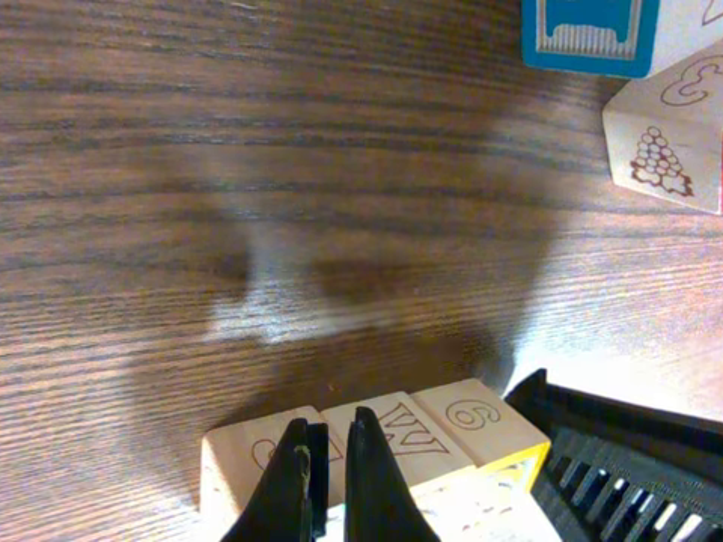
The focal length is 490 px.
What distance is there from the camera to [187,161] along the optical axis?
0.280ft

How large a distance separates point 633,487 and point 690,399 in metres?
0.202

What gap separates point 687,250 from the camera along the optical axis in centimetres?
21.1

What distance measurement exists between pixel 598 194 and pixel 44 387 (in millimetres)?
159

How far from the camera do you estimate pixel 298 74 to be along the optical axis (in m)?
0.090

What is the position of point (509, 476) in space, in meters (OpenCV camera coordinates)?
(0.040, 0.056, 0.136)

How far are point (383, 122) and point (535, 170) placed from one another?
0.054 meters

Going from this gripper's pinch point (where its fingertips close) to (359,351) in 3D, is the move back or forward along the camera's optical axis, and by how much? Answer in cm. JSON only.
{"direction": "forward", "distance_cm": 3.5}

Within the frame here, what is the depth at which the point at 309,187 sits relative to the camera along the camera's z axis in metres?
0.101

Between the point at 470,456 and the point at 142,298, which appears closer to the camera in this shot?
the point at 142,298

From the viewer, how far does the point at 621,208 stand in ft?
0.558

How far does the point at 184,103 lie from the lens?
8.1 centimetres

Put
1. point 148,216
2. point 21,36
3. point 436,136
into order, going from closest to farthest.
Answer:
point 21,36
point 148,216
point 436,136

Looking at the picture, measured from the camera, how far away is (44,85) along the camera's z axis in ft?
0.226

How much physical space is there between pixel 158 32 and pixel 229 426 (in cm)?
8.6

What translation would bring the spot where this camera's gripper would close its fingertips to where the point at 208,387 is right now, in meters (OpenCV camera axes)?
(-0.025, -0.007, 0.014)

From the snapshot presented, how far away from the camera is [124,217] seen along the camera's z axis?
0.083 meters

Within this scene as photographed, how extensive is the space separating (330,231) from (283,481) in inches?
2.23

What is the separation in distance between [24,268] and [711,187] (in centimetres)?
15.8

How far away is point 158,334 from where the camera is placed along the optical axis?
0.316ft

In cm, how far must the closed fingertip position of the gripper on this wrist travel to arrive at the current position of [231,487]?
2.3

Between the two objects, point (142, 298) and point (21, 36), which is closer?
point (21, 36)

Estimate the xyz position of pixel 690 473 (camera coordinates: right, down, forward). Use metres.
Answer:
(0.076, 0.047, 0.120)

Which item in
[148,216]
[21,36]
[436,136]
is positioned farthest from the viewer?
[436,136]

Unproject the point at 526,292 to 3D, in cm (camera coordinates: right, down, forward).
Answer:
(5.2, 0.7, 16.0)

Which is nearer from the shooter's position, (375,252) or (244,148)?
(244,148)

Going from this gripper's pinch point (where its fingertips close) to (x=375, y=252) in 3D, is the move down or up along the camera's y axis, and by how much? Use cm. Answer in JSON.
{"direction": "up", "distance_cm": 3.8}
